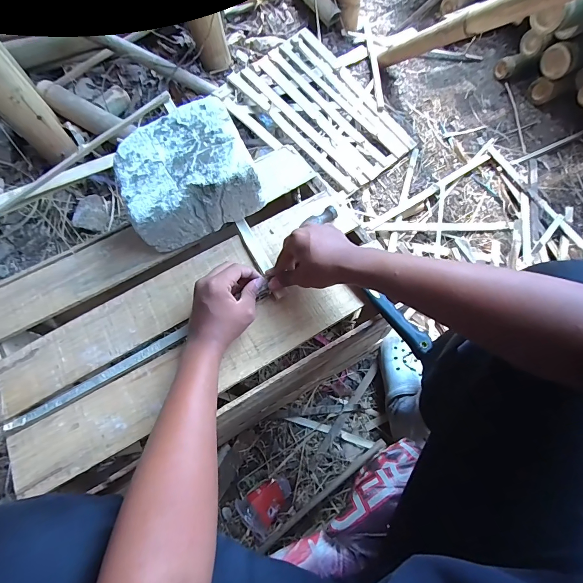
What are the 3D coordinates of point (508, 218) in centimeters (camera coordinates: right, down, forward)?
(62.2, -20.8, 97.1)

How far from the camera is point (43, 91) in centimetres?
92.5

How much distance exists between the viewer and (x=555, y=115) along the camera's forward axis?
3.504 feet

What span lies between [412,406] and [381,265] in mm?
407

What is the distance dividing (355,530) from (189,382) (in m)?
0.348

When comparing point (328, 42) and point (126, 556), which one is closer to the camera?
point (126, 556)

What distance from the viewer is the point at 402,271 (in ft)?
1.202

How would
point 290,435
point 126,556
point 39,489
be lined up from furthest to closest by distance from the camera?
point 290,435 > point 39,489 > point 126,556

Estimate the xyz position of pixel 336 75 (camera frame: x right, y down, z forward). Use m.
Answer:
(0.139, -0.660, 1.036)

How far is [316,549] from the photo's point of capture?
0.484m

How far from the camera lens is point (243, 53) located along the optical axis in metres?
1.108

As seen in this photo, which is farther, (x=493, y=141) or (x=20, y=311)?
(x=493, y=141)

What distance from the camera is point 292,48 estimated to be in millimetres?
1032

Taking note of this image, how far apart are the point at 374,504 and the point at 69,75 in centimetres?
134.1

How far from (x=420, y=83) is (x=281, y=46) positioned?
0.473m

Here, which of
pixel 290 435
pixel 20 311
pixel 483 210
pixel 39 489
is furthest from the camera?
pixel 483 210

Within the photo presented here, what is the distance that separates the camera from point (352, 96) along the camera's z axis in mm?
1047

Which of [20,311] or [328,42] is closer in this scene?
[20,311]

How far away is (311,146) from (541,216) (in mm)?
675

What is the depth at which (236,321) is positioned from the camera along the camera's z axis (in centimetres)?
44.6

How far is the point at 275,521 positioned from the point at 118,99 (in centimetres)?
118.5

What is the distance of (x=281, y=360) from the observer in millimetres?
815

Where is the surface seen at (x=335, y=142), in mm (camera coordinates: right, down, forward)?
(128, -438, 994)
